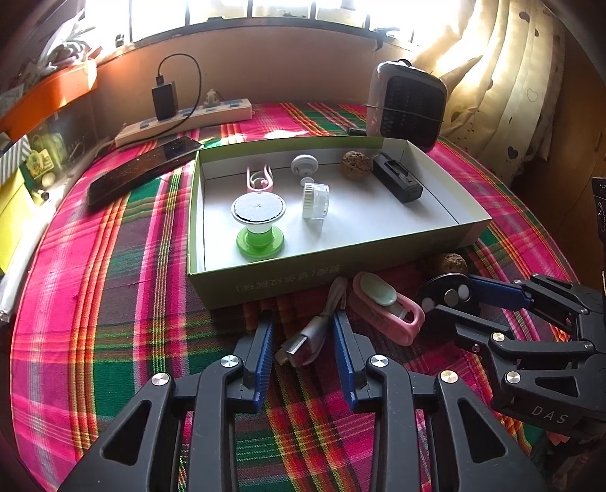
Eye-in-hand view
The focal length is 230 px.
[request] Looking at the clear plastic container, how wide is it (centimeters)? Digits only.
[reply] 2.0
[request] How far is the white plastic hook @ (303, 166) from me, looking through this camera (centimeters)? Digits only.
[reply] 20.6
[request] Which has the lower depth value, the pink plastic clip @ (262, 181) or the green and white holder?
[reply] green and white holder
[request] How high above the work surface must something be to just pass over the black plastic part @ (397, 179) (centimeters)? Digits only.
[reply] 2.5
